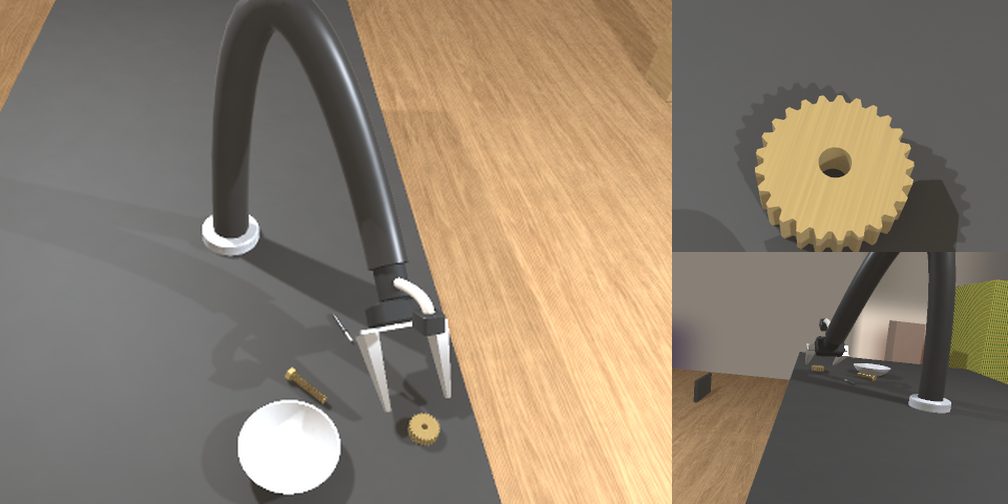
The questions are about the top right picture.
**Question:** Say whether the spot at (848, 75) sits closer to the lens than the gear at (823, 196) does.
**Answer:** no

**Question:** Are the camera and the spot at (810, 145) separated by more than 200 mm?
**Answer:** no

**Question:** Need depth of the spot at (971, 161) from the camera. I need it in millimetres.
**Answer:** 147 mm

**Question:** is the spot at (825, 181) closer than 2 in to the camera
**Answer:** no

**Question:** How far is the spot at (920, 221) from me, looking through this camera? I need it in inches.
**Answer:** 5.4 in

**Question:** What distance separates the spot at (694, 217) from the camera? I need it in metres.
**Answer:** 0.134 m

